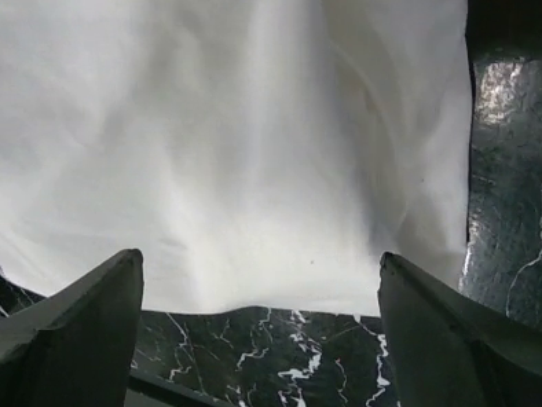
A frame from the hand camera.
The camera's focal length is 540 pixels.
depth to the spot at pixel (395, 162):
0.18 m
distance from camera to the spot at pixel (83, 362):
0.10 m
camera range to the spot at pixel (204, 128):
0.16 m
the spot at pixel (471, 301) camera range:
0.11 m
depth at the spot at pixel (323, 54):
0.13 m
the spot at pixel (427, 396) z-depth:
0.11 m
